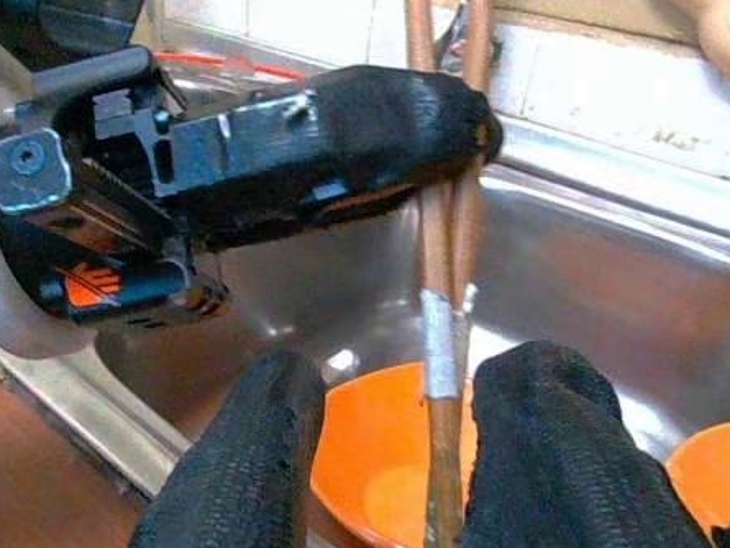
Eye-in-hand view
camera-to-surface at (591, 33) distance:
568mm
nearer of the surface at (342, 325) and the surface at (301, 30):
The surface at (342, 325)
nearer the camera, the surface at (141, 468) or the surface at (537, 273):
The surface at (141, 468)
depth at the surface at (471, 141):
150mm
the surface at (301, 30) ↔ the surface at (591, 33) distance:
340mm
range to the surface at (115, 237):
134mm
